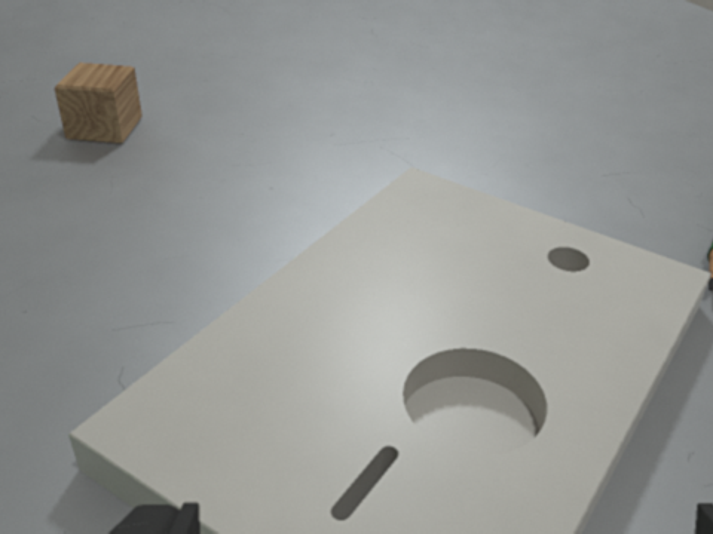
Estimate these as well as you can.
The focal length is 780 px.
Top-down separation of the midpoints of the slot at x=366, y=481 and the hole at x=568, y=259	14.1 centimetres
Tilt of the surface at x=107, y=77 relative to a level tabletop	0°
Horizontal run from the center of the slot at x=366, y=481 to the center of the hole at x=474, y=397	5.0 centimetres
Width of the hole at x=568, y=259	1.7 centimetres
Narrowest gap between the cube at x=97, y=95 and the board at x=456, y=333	15.3 centimetres
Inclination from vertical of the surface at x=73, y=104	0°
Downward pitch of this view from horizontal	37°
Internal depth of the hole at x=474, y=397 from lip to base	1.4 centimetres
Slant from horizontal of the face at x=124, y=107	89°
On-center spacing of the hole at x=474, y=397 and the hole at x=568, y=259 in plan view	9.2 centimetres
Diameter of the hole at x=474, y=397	4.8 centimetres
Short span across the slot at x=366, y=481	0.6 centimetres
